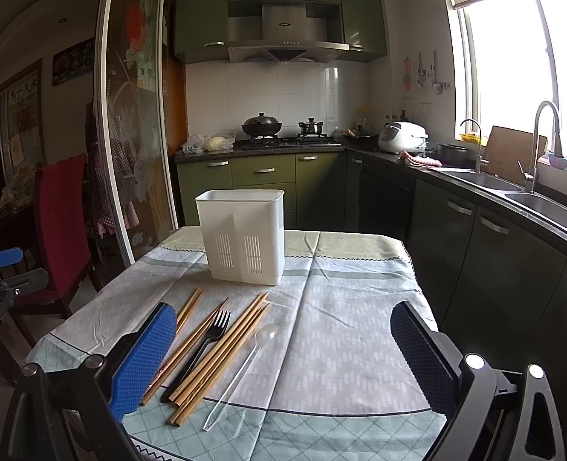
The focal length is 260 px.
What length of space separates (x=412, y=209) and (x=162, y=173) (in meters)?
1.475

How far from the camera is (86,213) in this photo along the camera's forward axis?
1314 mm

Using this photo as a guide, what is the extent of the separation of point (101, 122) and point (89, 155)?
42.2 centimetres

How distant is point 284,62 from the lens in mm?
2024

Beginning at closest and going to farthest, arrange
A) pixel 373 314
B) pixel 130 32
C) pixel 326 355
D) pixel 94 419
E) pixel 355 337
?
pixel 94 419 < pixel 326 355 < pixel 355 337 < pixel 373 314 < pixel 130 32

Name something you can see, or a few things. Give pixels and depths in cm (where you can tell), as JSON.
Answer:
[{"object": "red chair", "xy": [61, 226], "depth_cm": 85.2}, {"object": "clear plastic spoon", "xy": [242, 373]}, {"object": "white plastic utensil holder", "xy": [242, 236], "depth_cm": 42.6}, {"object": "black plastic fork", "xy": [201, 349], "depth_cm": 31.4}, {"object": "grey-green patterned cloth", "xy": [346, 337], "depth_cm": 33.4}, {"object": "sink", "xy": [547, 209]}]

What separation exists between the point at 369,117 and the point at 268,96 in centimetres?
97.1

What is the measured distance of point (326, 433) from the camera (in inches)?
8.04

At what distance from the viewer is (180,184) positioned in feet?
5.930

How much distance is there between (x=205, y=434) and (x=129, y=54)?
142.4cm

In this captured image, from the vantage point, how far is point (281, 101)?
7.147 feet

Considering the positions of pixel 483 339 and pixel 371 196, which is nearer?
pixel 483 339

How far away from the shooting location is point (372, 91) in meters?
2.139

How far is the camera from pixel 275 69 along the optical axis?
2.054 m

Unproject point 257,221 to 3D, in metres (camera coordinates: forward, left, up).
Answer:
(0.408, 0.041, 0.014)

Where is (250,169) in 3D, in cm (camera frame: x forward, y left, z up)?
(185.3, 23.4, 43.9)

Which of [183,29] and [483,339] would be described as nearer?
[483,339]

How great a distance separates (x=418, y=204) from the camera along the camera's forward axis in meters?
1.091
